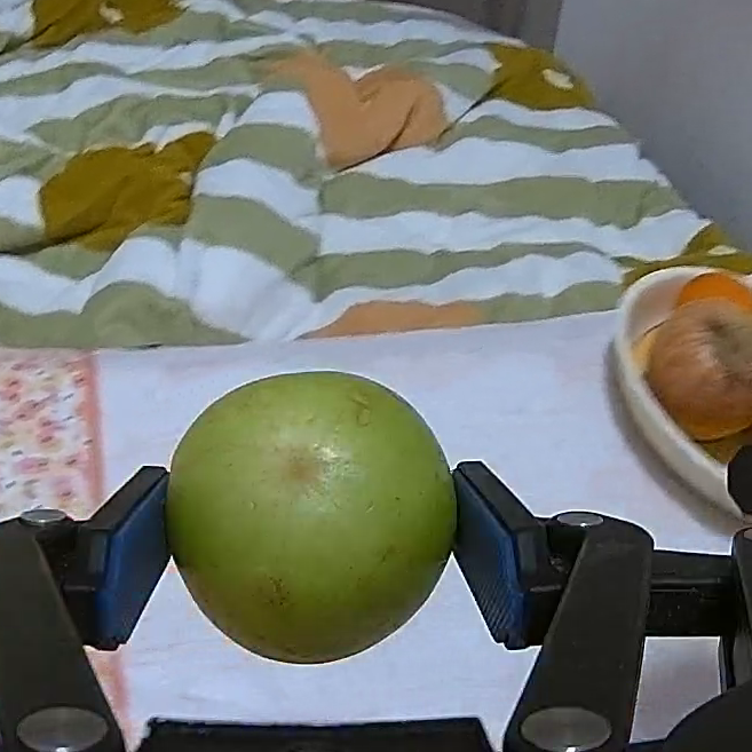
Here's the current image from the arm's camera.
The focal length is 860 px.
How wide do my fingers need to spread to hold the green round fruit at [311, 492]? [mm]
46
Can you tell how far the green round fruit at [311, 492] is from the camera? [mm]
123
